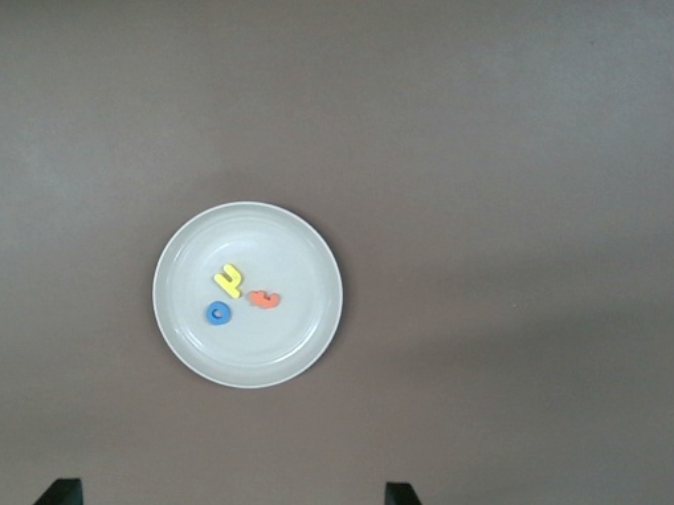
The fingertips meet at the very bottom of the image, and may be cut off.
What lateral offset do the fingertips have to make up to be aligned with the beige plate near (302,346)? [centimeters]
4.8 cm right.
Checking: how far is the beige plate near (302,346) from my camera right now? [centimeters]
55.8 cm.
